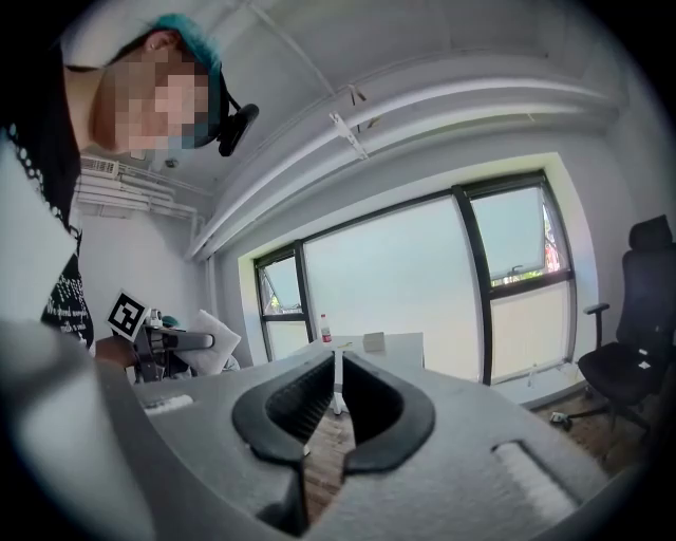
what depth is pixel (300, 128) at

Depth: 1309 millimetres.

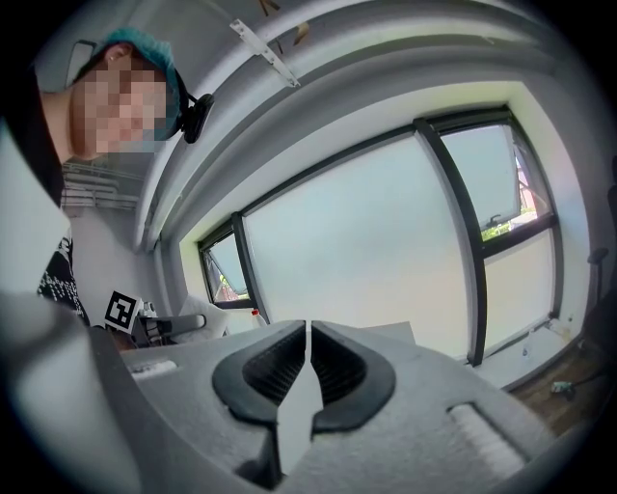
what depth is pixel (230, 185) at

Depth: 942 millimetres.

